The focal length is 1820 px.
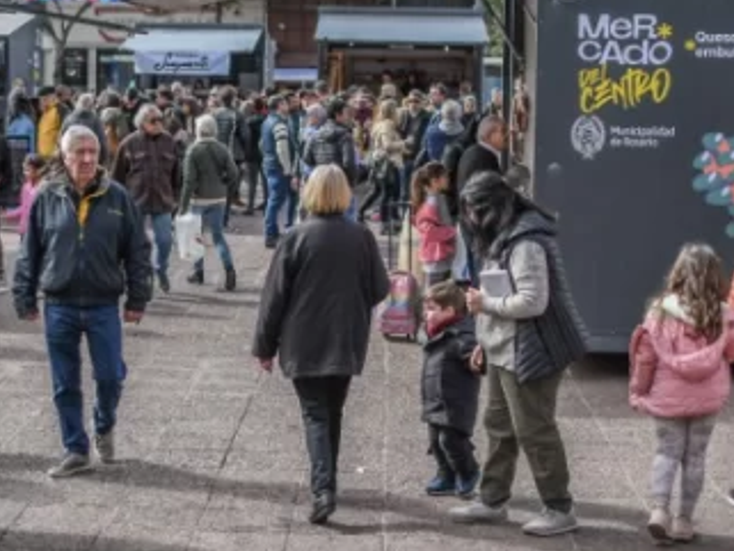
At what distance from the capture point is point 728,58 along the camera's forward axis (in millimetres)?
11954

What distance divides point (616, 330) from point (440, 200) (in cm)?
171

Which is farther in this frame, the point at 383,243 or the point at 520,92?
the point at 383,243

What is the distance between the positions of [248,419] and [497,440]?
8.95 feet

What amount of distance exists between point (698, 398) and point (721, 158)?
4539 mm

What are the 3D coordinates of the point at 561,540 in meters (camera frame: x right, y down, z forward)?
(0.82, 1.13, 7.89)

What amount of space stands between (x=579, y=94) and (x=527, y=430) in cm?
454

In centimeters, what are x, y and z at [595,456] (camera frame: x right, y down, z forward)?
(119, 94, 968)

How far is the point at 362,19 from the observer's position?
2040 inches

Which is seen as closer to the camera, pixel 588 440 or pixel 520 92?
pixel 588 440

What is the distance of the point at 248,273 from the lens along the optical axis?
18.4 metres

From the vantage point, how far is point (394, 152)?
21234 mm

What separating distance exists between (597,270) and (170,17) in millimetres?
49461

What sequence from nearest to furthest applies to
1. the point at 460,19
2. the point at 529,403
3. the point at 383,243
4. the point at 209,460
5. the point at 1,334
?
1. the point at 529,403
2. the point at 209,460
3. the point at 1,334
4. the point at 383,243
5. the point at 460,19

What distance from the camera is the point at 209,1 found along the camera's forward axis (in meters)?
13.4

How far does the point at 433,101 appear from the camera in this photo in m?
24.5

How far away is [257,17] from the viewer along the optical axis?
70632mm

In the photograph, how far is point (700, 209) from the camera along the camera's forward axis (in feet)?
39.6

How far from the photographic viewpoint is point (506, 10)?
14.6 meters

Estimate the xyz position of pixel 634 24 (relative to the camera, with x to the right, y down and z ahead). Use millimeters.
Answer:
(1719, -1622, 11865)

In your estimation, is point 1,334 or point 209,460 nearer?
point 209,460

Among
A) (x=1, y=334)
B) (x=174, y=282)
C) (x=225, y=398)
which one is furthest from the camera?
(x=174, y=282)

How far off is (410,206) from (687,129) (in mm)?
2738
